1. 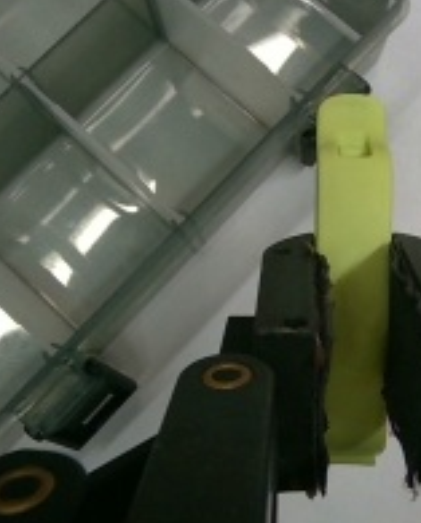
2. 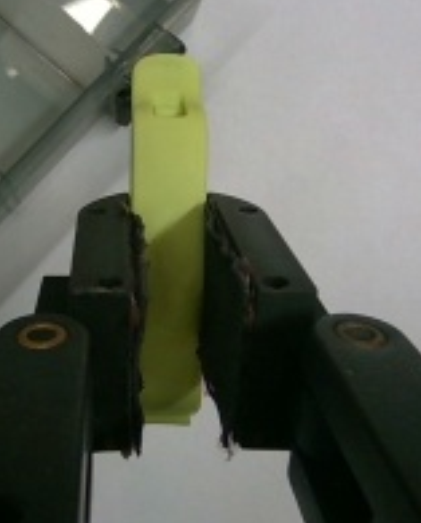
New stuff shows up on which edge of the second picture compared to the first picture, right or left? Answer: right
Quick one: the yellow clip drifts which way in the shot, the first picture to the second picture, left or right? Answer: left
